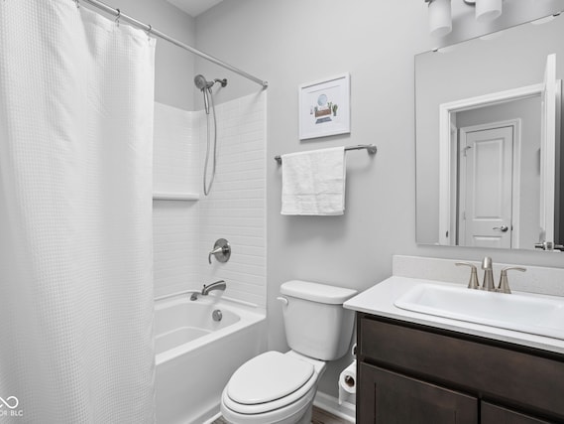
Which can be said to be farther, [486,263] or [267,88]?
[267,88]

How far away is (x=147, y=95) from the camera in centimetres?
138

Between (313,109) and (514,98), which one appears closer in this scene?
(514,98)

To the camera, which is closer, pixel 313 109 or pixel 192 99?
pixel 313 109

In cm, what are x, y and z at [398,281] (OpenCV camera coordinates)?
(55, 33, 152)

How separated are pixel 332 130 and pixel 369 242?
2.17ft

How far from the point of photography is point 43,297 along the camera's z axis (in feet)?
3.46

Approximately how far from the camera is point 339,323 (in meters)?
1.65

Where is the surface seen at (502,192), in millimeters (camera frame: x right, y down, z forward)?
(960, -87, 1385)

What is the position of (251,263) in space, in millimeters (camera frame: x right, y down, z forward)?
(-208, 352, 2240)

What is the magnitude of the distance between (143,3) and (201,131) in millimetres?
911

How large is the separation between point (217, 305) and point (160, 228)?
680mm

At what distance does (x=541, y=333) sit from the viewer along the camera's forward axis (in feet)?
2.90

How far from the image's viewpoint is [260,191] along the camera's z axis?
2.18m

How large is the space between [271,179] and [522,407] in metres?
1.64

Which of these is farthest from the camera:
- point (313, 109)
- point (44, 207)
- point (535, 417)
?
point (313, 109)

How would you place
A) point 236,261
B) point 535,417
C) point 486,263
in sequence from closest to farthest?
point 535,417
point 486,263
point 236,261

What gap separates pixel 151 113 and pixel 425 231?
1.36 metres

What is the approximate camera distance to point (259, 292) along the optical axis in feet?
7.23

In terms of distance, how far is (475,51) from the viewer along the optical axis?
1419mm

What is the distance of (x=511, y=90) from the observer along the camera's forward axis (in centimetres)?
134

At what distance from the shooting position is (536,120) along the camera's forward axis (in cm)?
129

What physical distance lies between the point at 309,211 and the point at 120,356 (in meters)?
1.10
